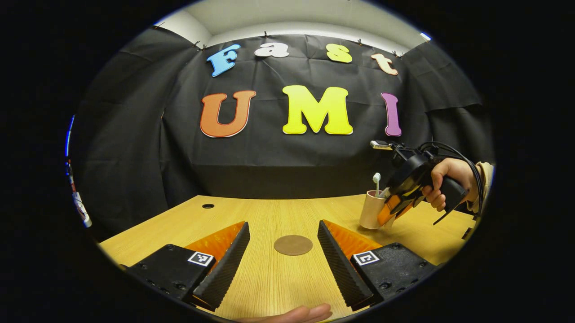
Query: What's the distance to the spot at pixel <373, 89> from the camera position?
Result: About 633 millimetres.
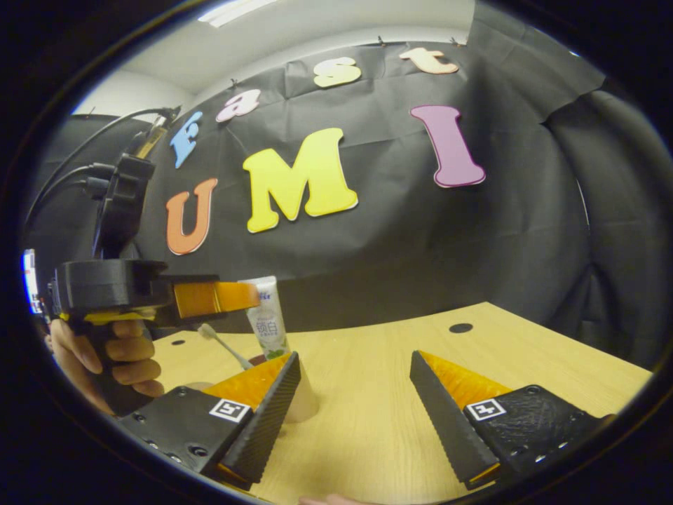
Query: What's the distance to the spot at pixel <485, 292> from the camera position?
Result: About 499 millimetres.
